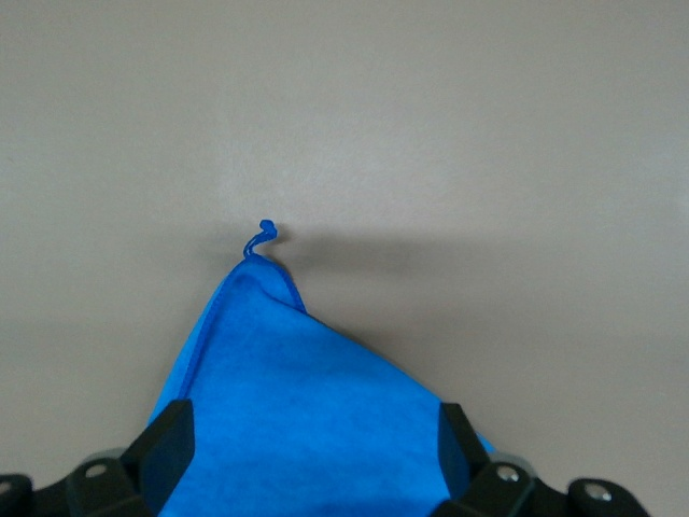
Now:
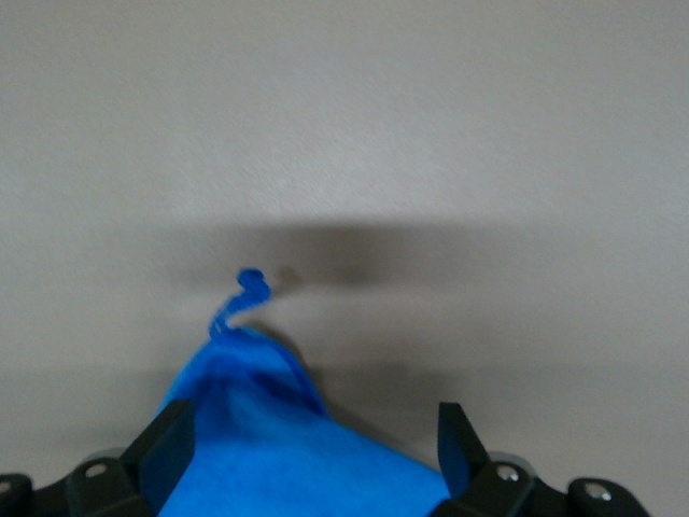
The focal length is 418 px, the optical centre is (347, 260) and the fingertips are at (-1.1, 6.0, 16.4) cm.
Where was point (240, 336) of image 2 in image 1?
[260, 259]
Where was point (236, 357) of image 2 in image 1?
[254, 273]
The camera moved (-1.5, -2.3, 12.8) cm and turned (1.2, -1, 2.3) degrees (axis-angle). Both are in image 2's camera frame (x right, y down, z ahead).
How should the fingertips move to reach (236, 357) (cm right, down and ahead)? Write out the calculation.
In image 1: (254, 273)
Lens distortion: small
Without the rotation = (254, 273) rotated by (-1.2, 1, -2.3) degrees = (262, 285)
Disparity in y = 285 − 357 = -72 px
Pixels from centre = 285 − 260 = 25 px
Depth = (focal length × move down − pixels from centre × move ahead) ÷ disparity = (418 × (-2.3) − 25 × 12.8) ÷ (-72) = (-961.4 − 320) ÷ (-72) = -1281.4 ÷ (-72) = 17.8 cm
Right of the camera = (x − centre x) × depth ÷ focal length = (236 − 347) × 17.8 ÷ 418 = -4.7 cm
Down from the camera = (y − centre y) × depth ÷ focal length = (357 − 260) × 17.8 ÷ 418 = 4.1 cm
Offset = (right, down, depth) − fingertips = (-4.7, 4.1, 17.8) − (-1.1, 6.0, 16.4) = (-3.6, -1.9, 1.4) cm
Would closing now pinch that exact spot? no
